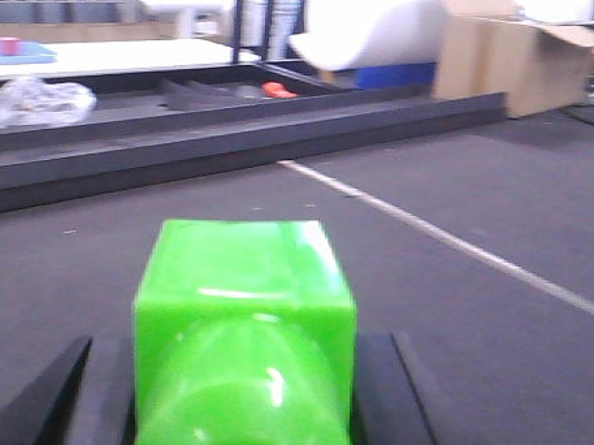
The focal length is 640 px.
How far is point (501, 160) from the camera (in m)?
1.347
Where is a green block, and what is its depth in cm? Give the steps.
Location: (245, 281)
Edges: (135, 377), (354, 377)
Apparent size = 354 - 135 = 219 px
True size ≈ 3.4 cm
Distance from the camera = focal length × true size / apparent size = 640 × 3.4 / 219 = 9.9 cm
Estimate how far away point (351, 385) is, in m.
0.101
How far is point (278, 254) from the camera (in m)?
0.118
